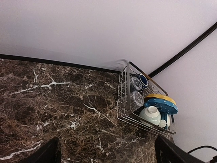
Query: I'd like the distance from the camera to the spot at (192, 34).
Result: 58.2 centimeters.
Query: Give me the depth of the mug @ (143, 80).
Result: 57.7 centimeters.
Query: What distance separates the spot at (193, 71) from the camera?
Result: 69.8 centimeters.
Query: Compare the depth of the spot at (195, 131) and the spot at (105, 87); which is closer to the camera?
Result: The spot at (105, 87).
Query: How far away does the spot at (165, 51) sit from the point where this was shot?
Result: 69.5 centimeters.
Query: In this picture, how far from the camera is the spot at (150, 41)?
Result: 55.3 centimeters.
